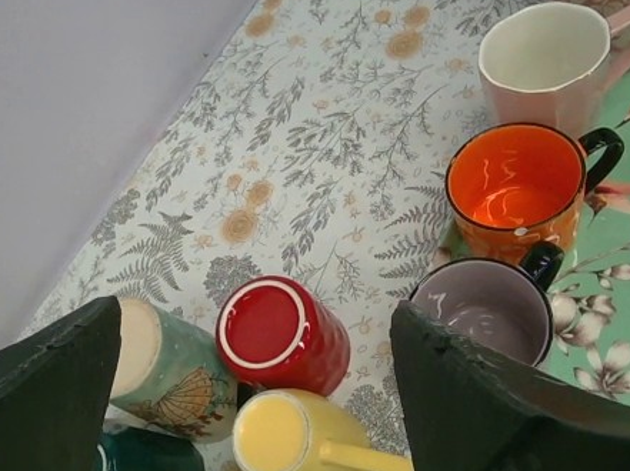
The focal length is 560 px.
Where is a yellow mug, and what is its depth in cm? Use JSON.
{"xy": [303, 450], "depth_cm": 34.4}
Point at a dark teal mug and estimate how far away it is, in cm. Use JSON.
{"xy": [140, 464], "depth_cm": 40.4}
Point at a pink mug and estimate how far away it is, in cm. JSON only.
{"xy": [550, 67], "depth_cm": 42.3}
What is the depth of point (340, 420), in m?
0.39
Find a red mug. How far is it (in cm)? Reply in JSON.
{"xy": [280, 338], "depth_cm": 40.3}
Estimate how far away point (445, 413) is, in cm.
10.5
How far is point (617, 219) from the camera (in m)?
0.42
